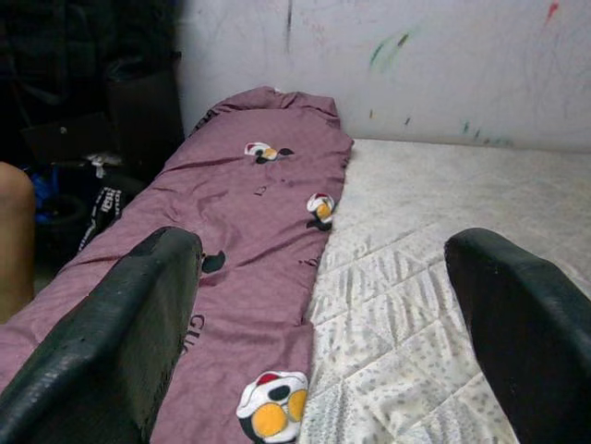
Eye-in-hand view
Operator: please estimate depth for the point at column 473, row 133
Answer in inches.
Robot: The depth of the point at column 473, row 133 is 47.0in.
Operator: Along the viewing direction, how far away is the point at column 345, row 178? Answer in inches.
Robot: From the lens, the point at column 345, row 178 is about 39.3in away.
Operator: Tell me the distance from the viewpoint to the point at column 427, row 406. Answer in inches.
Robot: Looking through the camera, the point at column 427, row 406 is about 18.5in away.
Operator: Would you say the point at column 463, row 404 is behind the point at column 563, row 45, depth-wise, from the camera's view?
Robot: no
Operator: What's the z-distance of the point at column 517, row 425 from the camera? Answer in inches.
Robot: The depth at the point at column 517, row 425 is 2.9in.
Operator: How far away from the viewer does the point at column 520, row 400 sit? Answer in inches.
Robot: Measured from the camera, the point at column 520, row 400 is 2.9in away.
